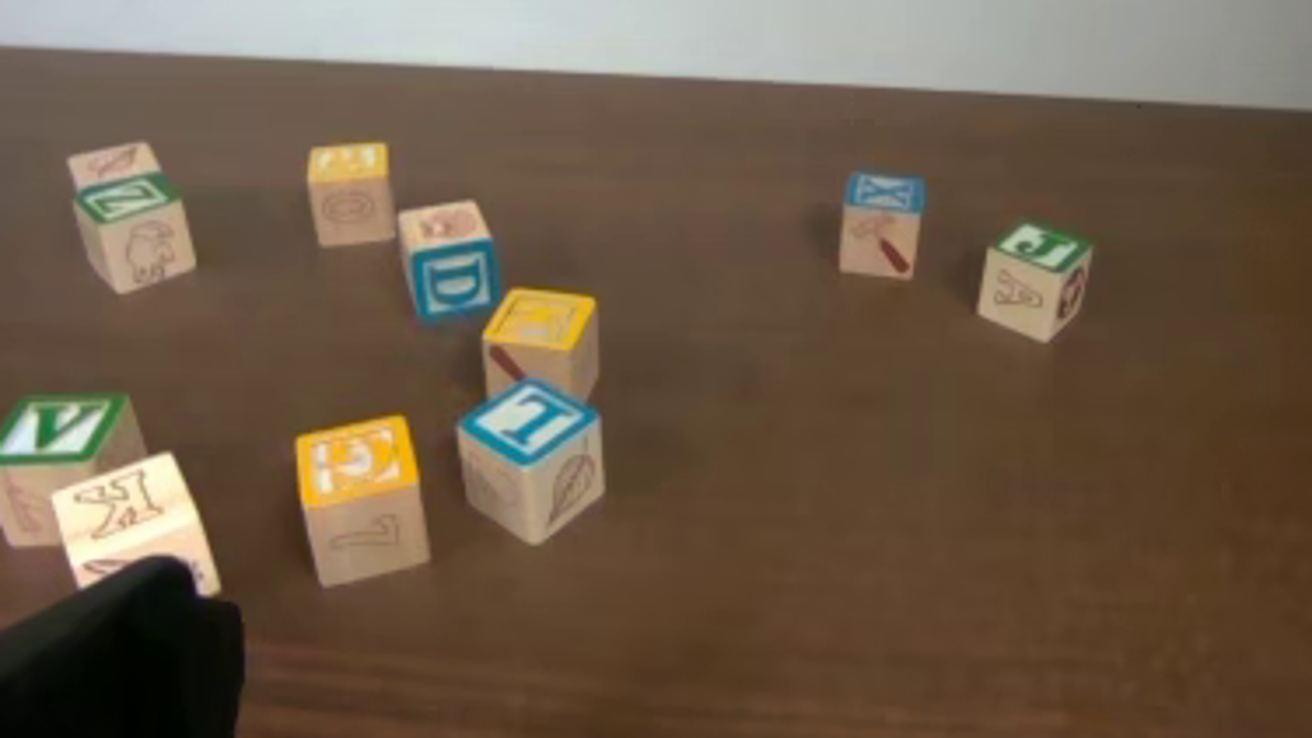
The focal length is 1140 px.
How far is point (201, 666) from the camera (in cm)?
8.8
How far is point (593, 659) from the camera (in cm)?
29.5
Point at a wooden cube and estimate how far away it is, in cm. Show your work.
Pixel: (358, 459)
Edge pixels: (348, 429), (377, 573)
Apparent span = sqrt((377 - 348)^2 + (573 - 429)^2) = 147 px
True span ≈ 4.0 cm
Depth = focal length * true span / apparent span = 1140 * 4.0 / 147 = 31.0 cm
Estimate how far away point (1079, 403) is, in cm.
40.0
